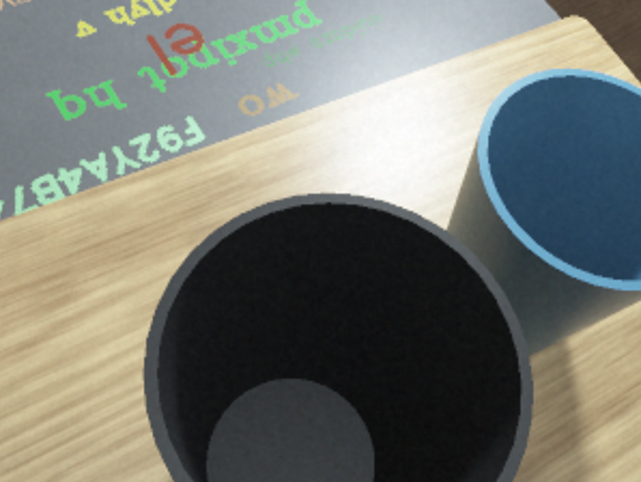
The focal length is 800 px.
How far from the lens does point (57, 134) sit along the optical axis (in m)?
0.330

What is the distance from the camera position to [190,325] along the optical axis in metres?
0.209

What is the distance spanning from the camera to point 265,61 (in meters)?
0.363

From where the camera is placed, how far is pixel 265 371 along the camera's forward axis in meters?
0.282

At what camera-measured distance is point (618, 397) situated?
1.025 feet
